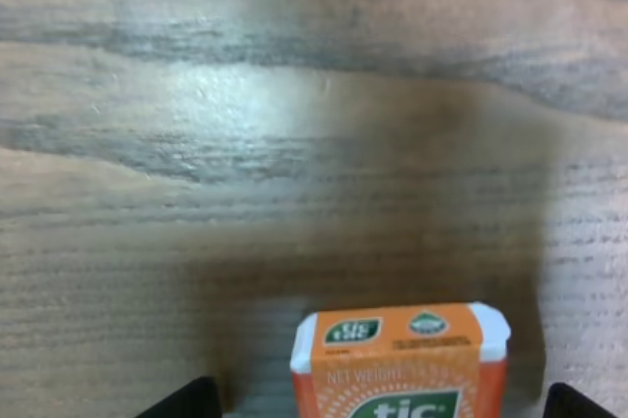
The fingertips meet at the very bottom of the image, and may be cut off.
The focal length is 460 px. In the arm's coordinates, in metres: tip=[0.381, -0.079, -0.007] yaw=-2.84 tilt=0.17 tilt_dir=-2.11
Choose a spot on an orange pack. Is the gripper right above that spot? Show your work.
Orange pack: at (397, 367)
Spot straight below the gripper: (373, 412)
Error right in the picture ≈ 0.003 m
Error up in the picture ≈ 0.018 m
Picture right, in the arm's axes = (cos(yaw), sin(yaw)) = (cos(-2.84), sin(-2.84)) = (-0.955, -0.297)
Picture up, in the arm's axes = (-sin(yaw), cos(yaw)) = (0.297, -0.955)
Move = error right × picture right + error up × picture up = 0.003 × (-0.955, -0.297) + 0.018 × (0.297, -0.955) = (0.002, -0.018) m
New position = tip + move = (0.381, -0.079) + (0.002, -0.018) = (0.383, -0.097) m
Distance to move = √(0.002² + (-0.018)²) = 0.018 m
Lined up (within 0.02 m)? 0.018 < 0.02, so yes
